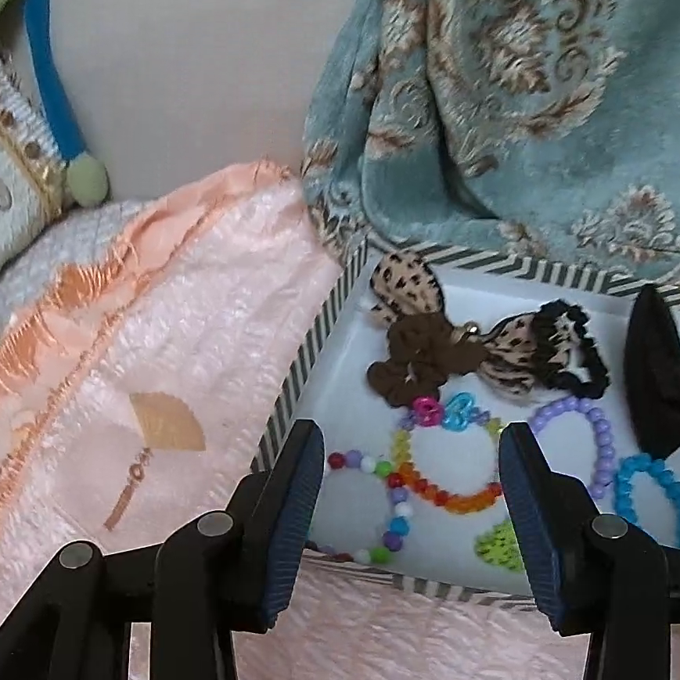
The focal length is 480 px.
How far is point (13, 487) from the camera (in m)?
0.23
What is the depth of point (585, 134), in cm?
35.0
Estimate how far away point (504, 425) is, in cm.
27.5
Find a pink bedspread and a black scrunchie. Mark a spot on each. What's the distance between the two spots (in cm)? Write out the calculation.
Pink bedspread: at (112, 418), depth: about 27.9 cm
Black scrunchie: at (552, 375), depth: about 28.0 cm
Difference across the image: about 28.9 cm
Depth difference = 28.0 - 27.9 = 0.1 cm
Total distance = sqrt(difference across the image^2 + depth difference^2) = sqrt(28.9^2 + 0.1^2) = 28.9 cm
